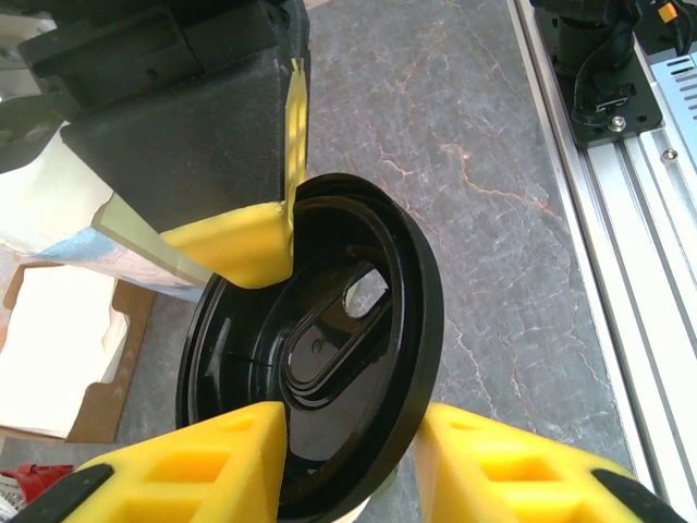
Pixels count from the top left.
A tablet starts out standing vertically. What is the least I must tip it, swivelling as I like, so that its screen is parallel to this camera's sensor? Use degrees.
approx. 58°
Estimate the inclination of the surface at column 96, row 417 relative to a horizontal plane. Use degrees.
approx. 89°
